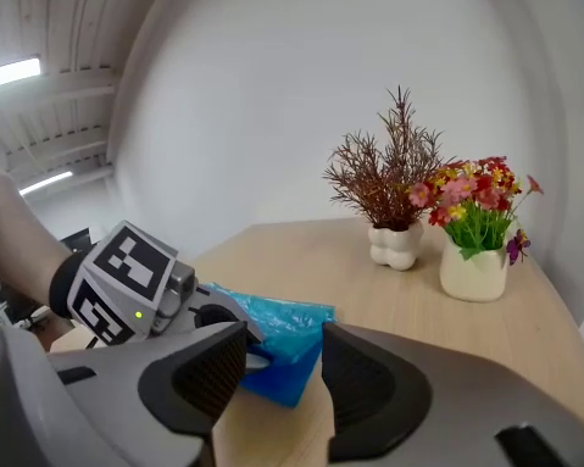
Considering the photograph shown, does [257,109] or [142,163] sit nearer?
[257,109]

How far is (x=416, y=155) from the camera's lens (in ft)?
0.826

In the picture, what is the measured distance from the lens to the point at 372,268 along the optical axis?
358 mm

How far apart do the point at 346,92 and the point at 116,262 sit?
761 mm

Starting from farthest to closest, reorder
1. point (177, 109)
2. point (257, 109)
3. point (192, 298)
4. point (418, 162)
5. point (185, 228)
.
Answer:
point (185, 228), point (177, 109), point (257, 109), point (418, 162), point (192, 298)

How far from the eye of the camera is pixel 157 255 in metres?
0.144

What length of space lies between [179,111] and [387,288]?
5.161 feet

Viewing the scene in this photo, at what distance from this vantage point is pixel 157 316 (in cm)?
12.6

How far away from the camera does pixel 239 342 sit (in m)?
0.090

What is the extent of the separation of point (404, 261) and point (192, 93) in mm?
1426

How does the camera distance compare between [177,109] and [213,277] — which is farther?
[177,109]

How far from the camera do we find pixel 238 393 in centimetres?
17.2

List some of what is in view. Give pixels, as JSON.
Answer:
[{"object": "garbage bag", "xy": [288, 333]}]

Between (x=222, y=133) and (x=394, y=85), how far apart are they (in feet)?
2.850

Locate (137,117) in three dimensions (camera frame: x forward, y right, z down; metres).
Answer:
(1.448, -1.718, -1.289)

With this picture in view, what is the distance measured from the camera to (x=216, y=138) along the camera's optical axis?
95.9cm

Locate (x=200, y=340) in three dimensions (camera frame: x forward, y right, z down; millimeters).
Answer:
(67, -39, 46)

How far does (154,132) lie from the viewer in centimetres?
134.1
